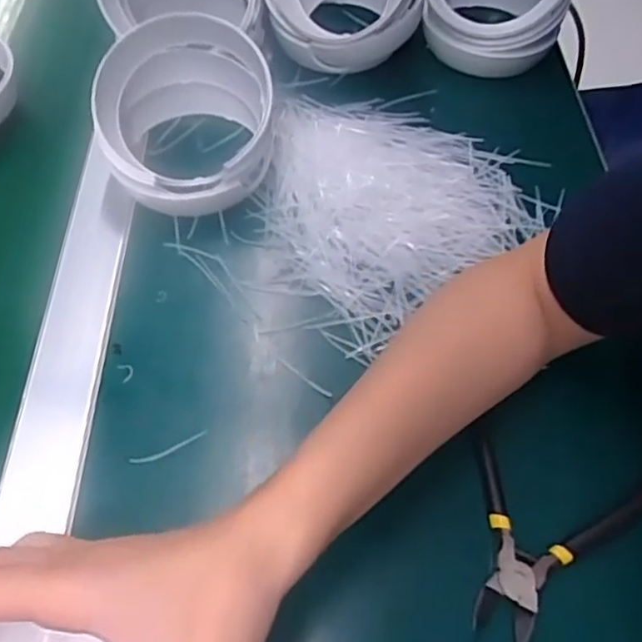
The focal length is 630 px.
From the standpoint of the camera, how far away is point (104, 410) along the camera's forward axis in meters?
0.36

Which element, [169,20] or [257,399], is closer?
[257,399]

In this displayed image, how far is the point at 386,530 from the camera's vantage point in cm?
33.6

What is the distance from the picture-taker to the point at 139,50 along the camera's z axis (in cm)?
44.5

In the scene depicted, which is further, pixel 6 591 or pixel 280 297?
pixel 280 297

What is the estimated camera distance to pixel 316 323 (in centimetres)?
40.0

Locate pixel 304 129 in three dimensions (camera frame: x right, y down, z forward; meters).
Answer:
(-0.013, -0.147, 0.477)

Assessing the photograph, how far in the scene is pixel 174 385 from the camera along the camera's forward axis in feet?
1.24

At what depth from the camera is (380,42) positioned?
0.49 metres

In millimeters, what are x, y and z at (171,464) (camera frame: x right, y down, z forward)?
(-81, 77, 354)

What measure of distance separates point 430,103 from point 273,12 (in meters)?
0.15

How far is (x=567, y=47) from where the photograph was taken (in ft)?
1.82

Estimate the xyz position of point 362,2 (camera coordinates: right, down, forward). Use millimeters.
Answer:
(39, -295, 568)

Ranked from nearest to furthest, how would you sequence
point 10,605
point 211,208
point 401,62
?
point 10,605
point 211,208
point 401,62

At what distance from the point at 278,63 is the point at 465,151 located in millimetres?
183

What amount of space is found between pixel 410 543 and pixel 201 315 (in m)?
0.18

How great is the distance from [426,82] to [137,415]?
35.3 centimetres

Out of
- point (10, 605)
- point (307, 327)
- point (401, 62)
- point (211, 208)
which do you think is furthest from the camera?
point (401, 62)

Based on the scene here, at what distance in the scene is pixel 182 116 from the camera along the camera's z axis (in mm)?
491

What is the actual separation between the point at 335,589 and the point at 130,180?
0.913 feet

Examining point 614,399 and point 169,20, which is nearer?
point 614,399

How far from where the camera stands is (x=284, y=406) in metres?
0.37
